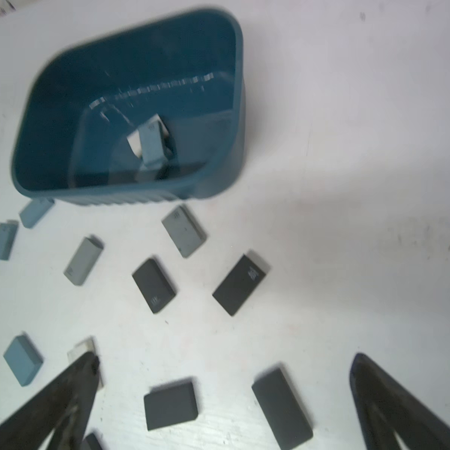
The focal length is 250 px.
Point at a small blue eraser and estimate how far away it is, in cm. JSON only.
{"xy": [23, 358], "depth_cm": 27.0}
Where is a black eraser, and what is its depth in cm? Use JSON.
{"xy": [170, 404], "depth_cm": 21.4}
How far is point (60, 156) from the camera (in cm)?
30.6
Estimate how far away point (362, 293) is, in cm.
19.6
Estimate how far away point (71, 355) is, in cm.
25.3
